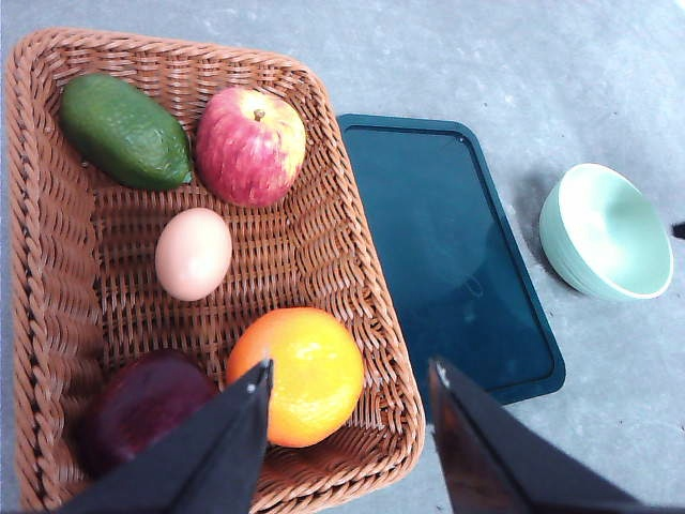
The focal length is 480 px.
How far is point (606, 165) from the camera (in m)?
0.595
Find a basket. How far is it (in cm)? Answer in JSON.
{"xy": [353, 322], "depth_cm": 31.8}
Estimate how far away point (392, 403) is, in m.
0.291
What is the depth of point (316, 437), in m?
0.265
